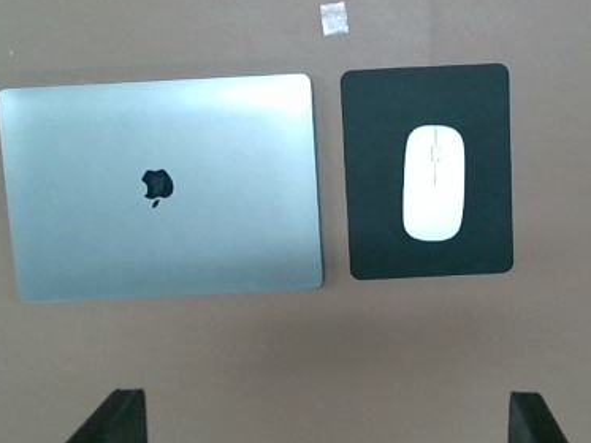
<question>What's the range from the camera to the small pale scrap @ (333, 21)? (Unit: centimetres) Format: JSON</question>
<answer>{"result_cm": 58}</answer>
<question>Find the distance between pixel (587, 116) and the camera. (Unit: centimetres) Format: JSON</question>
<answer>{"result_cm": 56}</answer>
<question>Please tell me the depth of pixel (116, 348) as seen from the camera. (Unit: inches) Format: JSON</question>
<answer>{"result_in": 26}</answer>
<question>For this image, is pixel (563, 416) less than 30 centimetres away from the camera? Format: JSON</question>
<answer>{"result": false}</answer>
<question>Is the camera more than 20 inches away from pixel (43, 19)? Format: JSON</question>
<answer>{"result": true}</answer>
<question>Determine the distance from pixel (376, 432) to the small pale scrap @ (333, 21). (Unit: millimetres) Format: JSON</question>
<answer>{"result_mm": 418}</answer>
